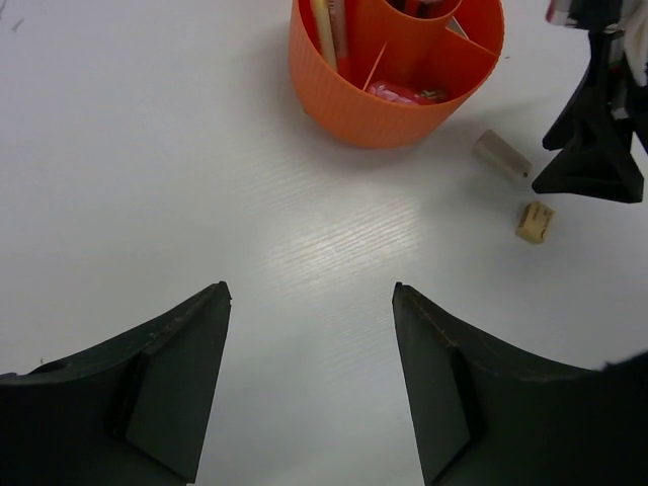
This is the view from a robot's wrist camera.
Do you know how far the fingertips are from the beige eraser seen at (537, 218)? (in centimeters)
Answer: 28cm
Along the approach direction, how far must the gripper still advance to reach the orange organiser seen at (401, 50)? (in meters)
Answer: 0.19m
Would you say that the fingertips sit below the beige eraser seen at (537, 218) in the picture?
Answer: yes
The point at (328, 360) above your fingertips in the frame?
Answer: no
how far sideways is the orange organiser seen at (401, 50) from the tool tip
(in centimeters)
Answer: right by 6cm
